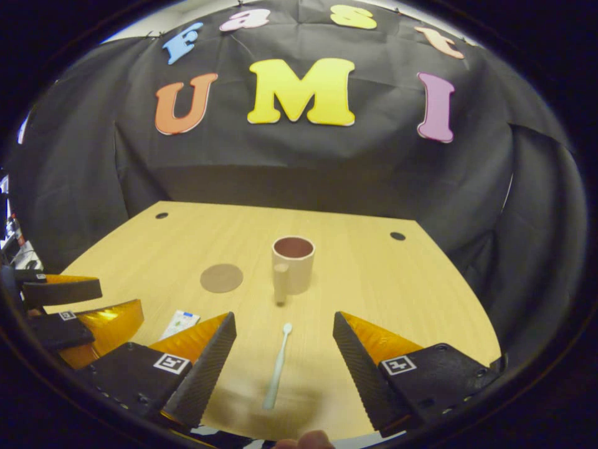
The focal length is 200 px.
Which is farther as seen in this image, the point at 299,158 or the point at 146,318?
the point at 299,158

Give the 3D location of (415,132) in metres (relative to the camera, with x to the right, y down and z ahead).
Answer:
(0.375, -0.334, 0.493)

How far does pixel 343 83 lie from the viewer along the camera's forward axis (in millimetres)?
461

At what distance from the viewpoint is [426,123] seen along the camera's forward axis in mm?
459

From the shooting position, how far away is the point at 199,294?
0.335 metres

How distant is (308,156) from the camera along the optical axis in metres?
0.602

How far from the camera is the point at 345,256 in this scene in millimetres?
494

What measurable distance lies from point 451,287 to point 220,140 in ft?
2.810

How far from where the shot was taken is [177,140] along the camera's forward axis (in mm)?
592

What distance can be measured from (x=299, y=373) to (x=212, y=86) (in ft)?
2.999

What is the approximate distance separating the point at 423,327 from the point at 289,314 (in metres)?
0.262

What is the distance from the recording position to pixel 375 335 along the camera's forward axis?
0.331 feet

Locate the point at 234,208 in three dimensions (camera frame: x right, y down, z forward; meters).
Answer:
(-0.242, -0.069, 0.722)

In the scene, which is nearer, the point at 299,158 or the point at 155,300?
the point at 155,300

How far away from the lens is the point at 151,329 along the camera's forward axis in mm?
230

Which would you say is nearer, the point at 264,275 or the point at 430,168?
the point at 264,275

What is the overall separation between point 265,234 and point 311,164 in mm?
290

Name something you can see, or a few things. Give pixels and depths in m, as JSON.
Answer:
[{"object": "cup", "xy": [292, 265], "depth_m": 0.322}, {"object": "toothbrush", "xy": [277, 366], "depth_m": 0.213}]
